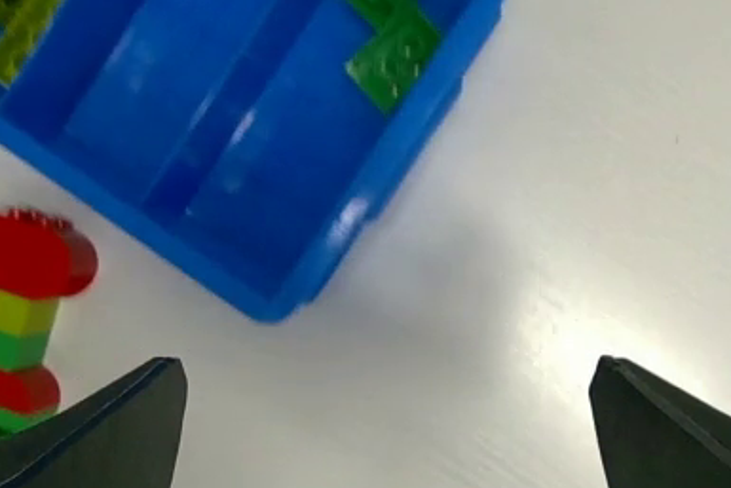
Operator: Sliding the green lego @ x=393, y=59 straight sideways in the image until it meets the green brick @ x=4, y=352, which direction would it travel: left or right?
A: left
B: right
Robot: A
Operator: Would a left-to-right scan of this photo reach the green brick @ x=4, y=352 before the green lego @ x=393, y=59?
A: no
B: yes
Robot: B
Operator: Someone sees this photo directly on a screen. Which half, left or right, should they look at to find the part of the blue tray @ x=194, y=48?
A: right
B: left
Robot: B
